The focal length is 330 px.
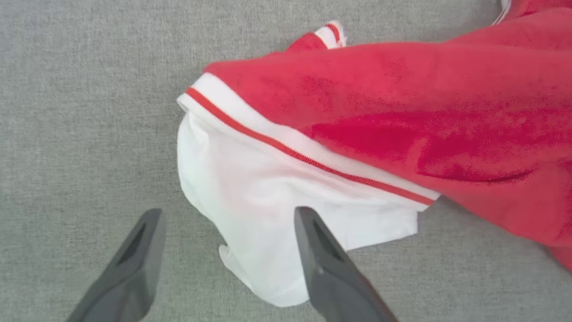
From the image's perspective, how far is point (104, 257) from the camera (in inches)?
6.36

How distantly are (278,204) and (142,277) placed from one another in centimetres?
8.3

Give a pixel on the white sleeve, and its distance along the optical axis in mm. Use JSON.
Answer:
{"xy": [243, 198], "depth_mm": 144}

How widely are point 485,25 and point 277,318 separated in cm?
21.4

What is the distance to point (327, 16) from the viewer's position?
0.666 feet

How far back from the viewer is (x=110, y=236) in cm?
16.3

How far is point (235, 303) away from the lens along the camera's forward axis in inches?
6.73

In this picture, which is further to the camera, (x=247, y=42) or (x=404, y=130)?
(x=247, y=42)

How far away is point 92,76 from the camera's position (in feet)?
0.573

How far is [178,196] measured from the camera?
17.1 centimetres

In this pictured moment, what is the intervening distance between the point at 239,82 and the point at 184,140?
3.4 cm

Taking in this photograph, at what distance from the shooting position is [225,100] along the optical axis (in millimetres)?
137

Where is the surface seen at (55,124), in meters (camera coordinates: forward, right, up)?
(0.167, -0.129, 0.021)

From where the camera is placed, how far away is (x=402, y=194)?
170 mm

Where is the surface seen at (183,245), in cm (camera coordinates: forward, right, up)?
(16.8, -5.4, -4.4)

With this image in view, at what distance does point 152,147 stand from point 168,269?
6.6 centimetres

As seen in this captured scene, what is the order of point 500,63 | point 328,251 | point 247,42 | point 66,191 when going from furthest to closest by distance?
point 247,42 → point 66,191 → point 500,63 → point 328,251

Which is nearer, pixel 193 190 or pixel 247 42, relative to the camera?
pixel 193 190
